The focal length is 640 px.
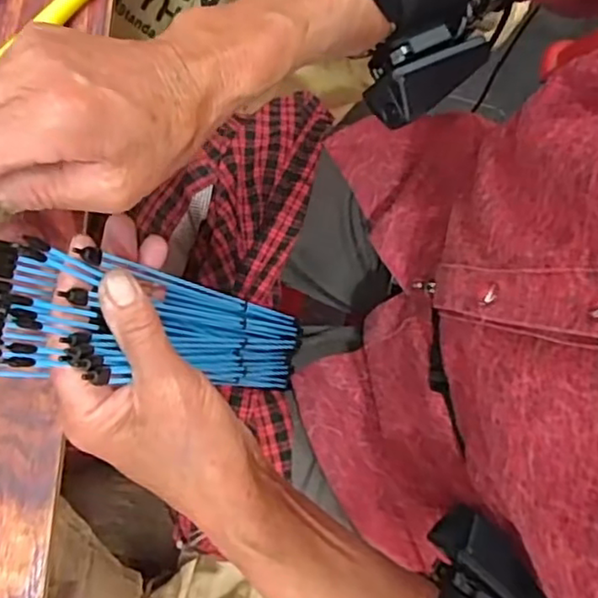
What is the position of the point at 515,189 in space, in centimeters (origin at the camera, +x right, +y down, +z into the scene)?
(10.8, -5.9, 34.5)

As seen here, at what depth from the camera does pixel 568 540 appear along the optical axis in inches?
10.19

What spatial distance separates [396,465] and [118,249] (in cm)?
28.8

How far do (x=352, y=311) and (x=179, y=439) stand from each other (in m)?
0.35

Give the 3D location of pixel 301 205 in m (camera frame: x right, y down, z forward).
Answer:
(-0.001, -0.081, 0.532)

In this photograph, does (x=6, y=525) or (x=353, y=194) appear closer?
(x=6, y=525)

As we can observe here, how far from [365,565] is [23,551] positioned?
169 millimetres

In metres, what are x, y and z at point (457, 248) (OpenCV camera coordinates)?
(0.084, -0.031, 0.367)

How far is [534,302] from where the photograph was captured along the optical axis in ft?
0.93

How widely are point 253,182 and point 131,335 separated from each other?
0.27 meters

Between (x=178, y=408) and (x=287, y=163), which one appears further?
(x=287, y=163)

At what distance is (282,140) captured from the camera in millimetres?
549

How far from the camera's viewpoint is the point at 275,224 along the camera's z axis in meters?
0.53

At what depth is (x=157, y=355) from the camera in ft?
0.94

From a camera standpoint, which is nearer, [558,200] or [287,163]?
[558,200]

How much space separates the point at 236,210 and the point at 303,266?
0.09m

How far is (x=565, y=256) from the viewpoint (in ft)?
0.90

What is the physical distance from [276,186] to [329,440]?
211 mm

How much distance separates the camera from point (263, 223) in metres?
0.53

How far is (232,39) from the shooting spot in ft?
0.90

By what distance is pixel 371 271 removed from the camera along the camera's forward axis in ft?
1.87
